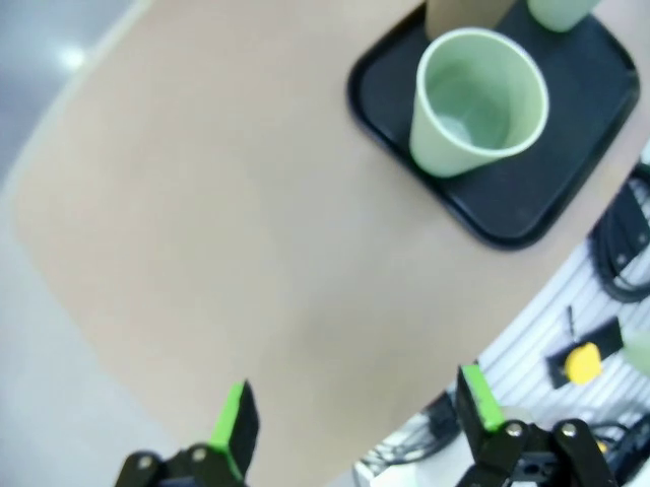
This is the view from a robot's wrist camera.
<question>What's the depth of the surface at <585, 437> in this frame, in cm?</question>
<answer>About 8.4 cm from the camera.</answer>
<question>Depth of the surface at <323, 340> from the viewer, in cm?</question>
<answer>It's roughly 37.9 cm from the lens.</answer>
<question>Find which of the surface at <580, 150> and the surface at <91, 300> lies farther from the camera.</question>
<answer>The surface at <91, 300> is deeper.</answer>
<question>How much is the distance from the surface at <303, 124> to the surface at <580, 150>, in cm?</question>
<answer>About 30.9 cm apart.</answer>
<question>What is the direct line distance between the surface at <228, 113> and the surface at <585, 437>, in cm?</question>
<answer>Approximately 40.6 cm.</answer>
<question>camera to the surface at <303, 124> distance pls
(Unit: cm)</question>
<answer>Depth: 37.0 cm.</answer>
